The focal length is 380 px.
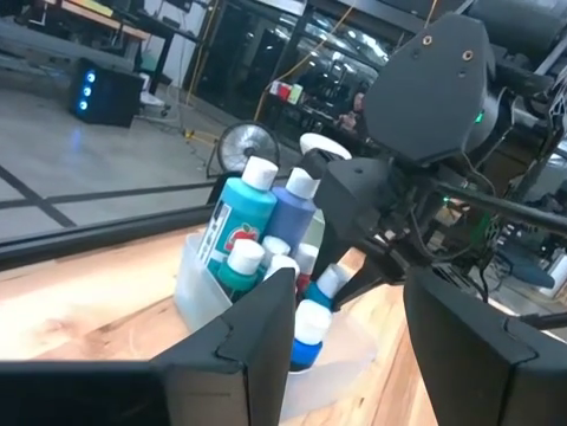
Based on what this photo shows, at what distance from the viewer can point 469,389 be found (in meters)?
0.067

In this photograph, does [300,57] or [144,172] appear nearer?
[144,172]

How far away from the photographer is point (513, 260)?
287.3 centimetres

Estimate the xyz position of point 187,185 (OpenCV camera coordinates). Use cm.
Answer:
(-74.9, -21.8, 310.9)

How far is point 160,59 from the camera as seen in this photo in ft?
14.473

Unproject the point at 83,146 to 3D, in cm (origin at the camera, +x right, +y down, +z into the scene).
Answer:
(-146.0, -48.9, 295.6)

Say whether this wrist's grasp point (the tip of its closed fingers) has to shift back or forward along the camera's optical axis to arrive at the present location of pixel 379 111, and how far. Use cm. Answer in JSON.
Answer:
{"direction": "forward", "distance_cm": 10.8}

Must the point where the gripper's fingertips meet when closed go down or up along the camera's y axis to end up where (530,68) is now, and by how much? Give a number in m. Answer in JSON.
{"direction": "up", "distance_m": 0.114}

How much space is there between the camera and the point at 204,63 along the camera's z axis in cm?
499.7

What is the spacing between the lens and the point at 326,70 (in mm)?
4517

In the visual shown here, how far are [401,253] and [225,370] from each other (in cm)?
24.9

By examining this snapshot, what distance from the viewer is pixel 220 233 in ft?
1.143

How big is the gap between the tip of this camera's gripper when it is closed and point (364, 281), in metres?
0.213

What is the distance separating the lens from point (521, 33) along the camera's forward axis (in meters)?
0.230

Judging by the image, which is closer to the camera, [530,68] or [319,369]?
[530,68]

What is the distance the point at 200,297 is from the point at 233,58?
494.9 cm

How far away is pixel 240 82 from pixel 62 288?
4831mm

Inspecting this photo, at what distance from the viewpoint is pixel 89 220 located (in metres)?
2.100

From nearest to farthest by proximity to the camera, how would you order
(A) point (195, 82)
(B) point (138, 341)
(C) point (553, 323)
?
1. (B) point (138, 341)
2. (C) point (553, 323)
3. (A) point (195, 82)

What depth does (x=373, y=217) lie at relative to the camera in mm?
254

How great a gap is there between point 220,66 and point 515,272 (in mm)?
4055

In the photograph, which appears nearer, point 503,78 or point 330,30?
point 503,78

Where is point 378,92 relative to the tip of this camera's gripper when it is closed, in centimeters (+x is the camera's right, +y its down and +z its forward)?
(3.4, -8.9, 10.8)

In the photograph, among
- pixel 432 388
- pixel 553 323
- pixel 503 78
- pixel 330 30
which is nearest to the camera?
pixel 432 388

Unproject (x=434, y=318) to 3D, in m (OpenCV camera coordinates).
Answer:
(0.033, 0.023, 0.081)

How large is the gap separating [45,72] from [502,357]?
414.2cm

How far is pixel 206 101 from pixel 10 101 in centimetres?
222.6
